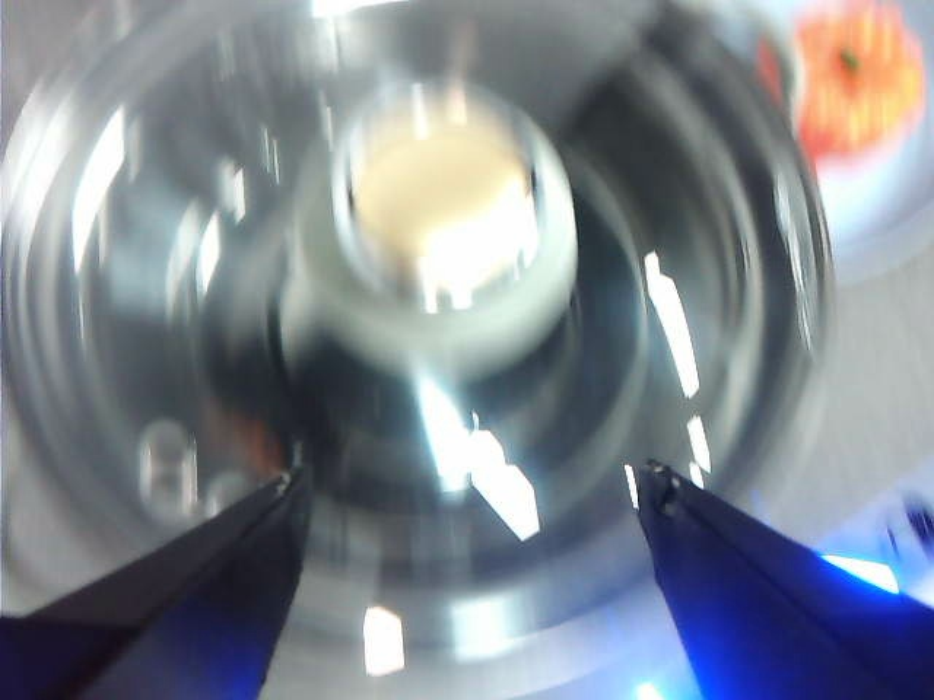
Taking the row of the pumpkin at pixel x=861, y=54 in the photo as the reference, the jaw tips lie below it.
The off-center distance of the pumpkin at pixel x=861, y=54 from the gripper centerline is 6.8 in right.
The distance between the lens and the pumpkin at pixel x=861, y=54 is 11.8 in.
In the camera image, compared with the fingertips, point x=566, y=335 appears higher.
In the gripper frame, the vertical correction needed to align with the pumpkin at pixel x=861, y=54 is 3.6 in up.
